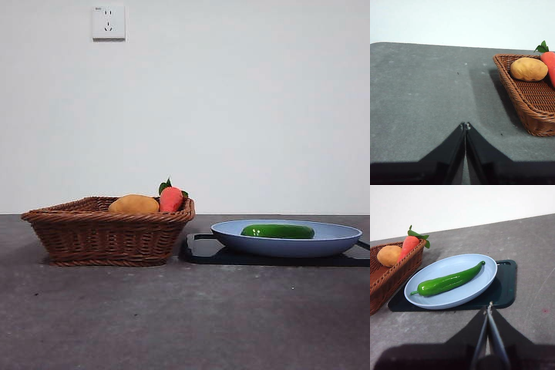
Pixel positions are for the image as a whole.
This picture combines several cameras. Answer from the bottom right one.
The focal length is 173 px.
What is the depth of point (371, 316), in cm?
35.7
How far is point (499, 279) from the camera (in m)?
0.372
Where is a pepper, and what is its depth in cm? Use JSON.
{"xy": [448, 281], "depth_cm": 35.5}
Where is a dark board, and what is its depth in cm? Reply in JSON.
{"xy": [506, 285], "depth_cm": 35.0}
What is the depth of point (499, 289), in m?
0.341
